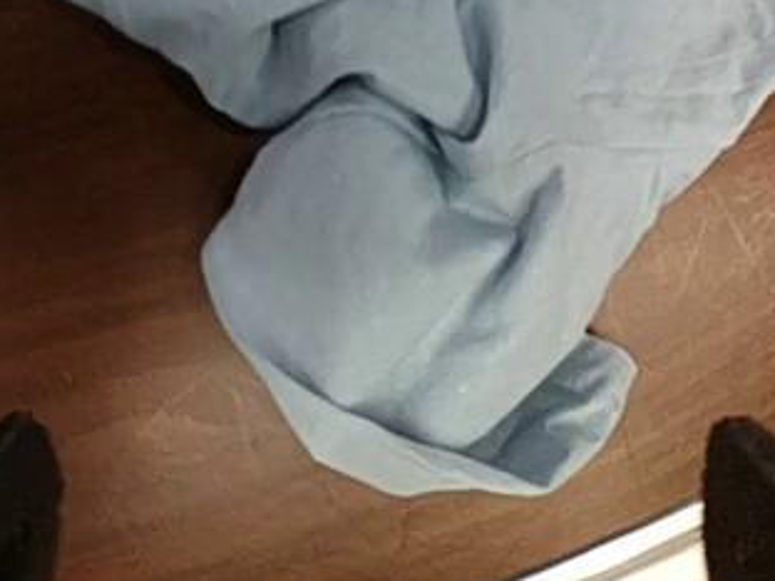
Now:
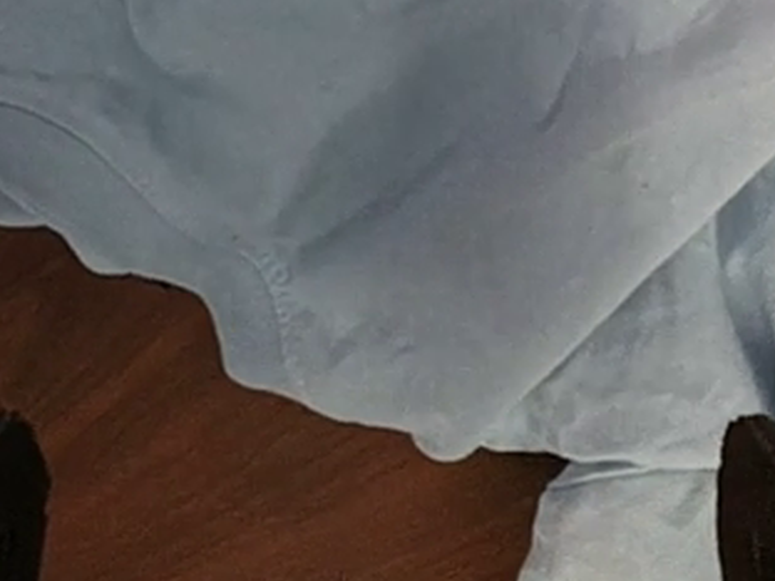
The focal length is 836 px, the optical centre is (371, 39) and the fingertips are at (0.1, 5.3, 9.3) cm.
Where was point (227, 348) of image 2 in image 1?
out of view
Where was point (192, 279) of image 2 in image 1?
out of view
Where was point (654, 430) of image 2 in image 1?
[397, 62]
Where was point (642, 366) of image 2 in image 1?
[396, 22]
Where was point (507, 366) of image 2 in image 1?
out of view
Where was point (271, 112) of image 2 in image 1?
out of view
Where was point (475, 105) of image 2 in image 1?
out of view
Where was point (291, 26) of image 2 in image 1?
out of view
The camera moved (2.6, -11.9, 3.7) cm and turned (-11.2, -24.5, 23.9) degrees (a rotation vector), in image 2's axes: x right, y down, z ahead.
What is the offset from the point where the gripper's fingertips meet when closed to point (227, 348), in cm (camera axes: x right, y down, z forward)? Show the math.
Same point in image 1: out of view, so can't triangulate
Depth ≈ 17.0 cm
Right of the camera ≈ -3.1 cm
Down from the camera ≈ 6.7 cm
From the fingertips = (right, down, depth) - fingertips = (-3.1, 6.7, 17.0) - (0.1, 5.3, 9.3) = (-3.2, 1.4, 7.7) cm
Would the fingertips close on that exact spot? no
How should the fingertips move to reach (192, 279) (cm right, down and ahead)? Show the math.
Same point in image 1: out of view, so can't triangulate
Depth ≈ 17.1 cm
Right of the camera ≈ -3.8 cm
Down from the camera ≈ 5.1 cm
From the fingertips = (right, down, depth) - fingertips = (-3.8, 5.1, 17.1) - (0.1, 5.3, 9.3) = (-3.9, -0.2, 7.8) cm
Would the fingertips close on that exact spot? no
